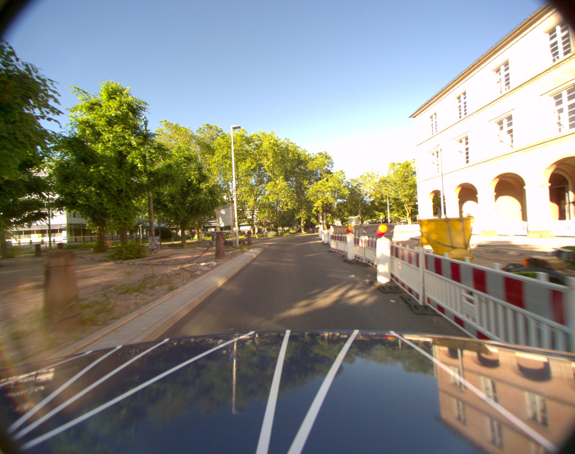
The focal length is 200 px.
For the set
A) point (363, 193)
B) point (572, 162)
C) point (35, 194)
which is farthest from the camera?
point (363, 193)

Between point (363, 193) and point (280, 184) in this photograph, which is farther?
point (363, 193)

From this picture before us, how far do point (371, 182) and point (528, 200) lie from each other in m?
26.3

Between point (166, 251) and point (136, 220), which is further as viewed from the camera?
point (166, 251)

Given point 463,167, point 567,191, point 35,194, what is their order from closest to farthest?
point 35,194
point 567,191
point 463,167

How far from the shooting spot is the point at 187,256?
40.1ft

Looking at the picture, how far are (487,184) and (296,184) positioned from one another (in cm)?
2656

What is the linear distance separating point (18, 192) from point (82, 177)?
4340 millimetres

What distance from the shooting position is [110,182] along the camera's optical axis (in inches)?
402

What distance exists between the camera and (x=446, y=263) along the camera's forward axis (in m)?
5.03

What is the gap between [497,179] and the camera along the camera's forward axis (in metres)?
15.2

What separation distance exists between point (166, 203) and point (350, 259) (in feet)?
53.4

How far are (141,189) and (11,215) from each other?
1408 cm

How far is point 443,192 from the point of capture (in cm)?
1900

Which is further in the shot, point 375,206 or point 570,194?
point 375,206

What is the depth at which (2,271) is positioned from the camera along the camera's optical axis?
9984 millimetres

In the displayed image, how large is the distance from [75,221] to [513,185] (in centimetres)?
5121

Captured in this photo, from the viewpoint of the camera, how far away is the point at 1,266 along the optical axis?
11.2m

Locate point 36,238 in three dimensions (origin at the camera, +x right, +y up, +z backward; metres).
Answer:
(-35.31, -1.29, -28.22)

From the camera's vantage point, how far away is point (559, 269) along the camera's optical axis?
9.65ft

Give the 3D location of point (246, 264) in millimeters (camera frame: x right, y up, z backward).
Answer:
(-1873, -1580, -9038)

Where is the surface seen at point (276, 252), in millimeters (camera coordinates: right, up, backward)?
(-863, -1594, -13803)

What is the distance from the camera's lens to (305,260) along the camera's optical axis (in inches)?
399
